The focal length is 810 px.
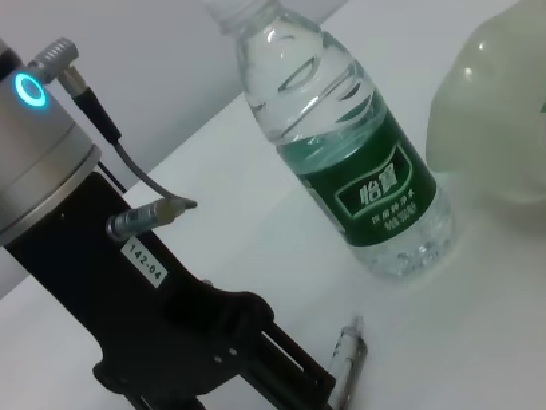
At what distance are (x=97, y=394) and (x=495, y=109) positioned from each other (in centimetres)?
31.0

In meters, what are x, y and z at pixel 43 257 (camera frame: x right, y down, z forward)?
(-0.085, 0.020, 0.307)

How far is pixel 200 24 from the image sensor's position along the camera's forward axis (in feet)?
2.65

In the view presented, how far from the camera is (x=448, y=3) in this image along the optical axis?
0.69 metres

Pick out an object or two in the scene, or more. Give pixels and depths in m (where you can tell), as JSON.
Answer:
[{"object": "water bottle", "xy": [335, 141]}, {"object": "pen", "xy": [344, 361], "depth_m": 0.398}]

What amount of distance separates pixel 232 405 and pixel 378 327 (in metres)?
0.09

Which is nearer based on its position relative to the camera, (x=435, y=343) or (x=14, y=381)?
(x=435, y=343)

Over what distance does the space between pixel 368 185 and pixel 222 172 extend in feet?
1.04

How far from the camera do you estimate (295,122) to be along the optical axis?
387 millimetres

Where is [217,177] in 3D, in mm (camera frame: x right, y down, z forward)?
(-48, -24, 699)

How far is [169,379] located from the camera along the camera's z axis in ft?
1.09

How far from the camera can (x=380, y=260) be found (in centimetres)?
42.3

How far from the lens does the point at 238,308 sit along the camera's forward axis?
1.034 feet

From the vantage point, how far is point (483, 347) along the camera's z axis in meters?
0.36

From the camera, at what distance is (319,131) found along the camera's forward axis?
0.39m

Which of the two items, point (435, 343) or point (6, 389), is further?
point (6, 389)

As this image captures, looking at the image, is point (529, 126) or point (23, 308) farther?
point (23, 308)

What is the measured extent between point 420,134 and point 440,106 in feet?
0.35
